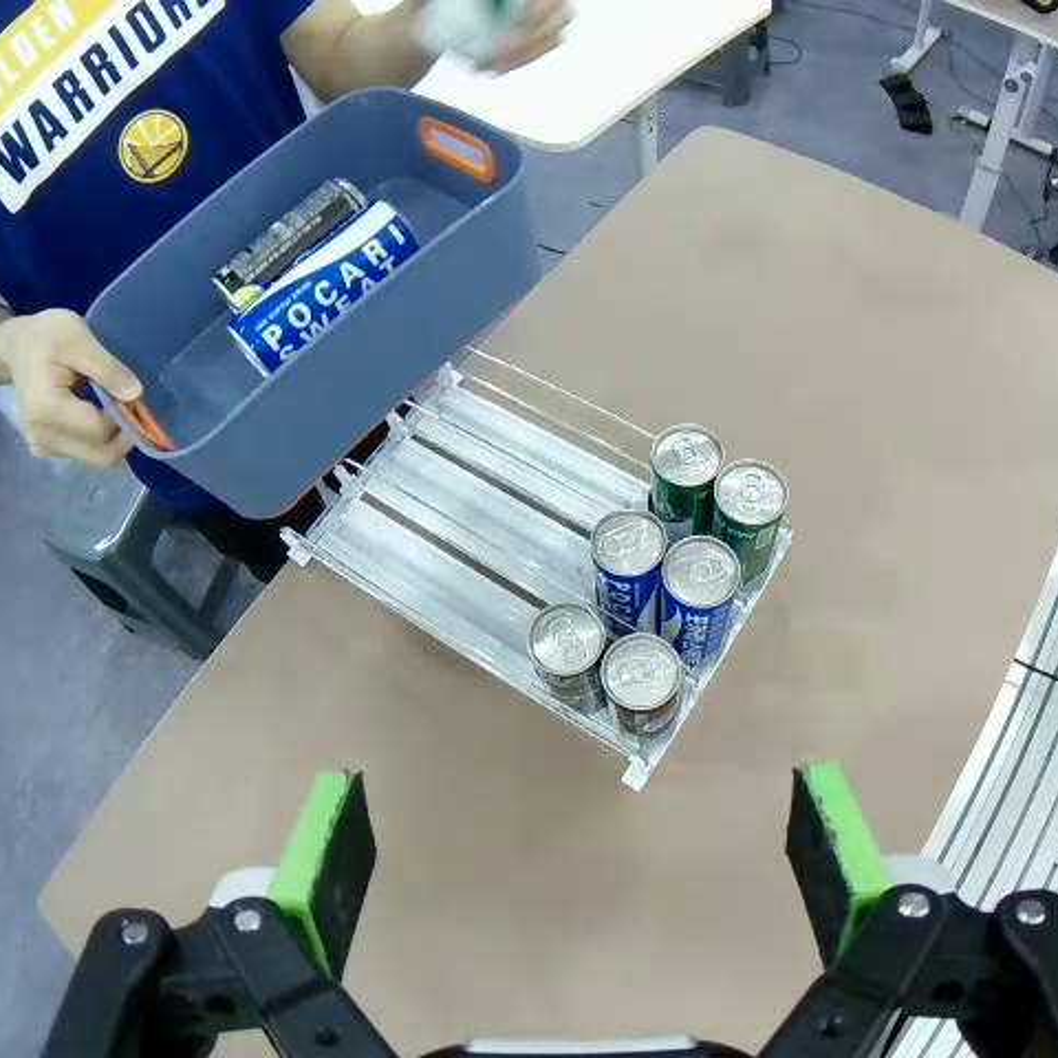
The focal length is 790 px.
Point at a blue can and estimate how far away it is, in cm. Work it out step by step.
Pixel: (699, 567)
Endpoints: (662, 601), (732, 601)
Size in the image = 732 - 662 = 70 px
Actual size ~ 4.6 cm
Depth = focal length * actual size / size in the image = 790 * 4.6 / 70 = 51.9 cm
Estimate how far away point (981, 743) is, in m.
0.70
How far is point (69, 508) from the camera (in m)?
1.32
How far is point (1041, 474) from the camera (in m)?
0.68
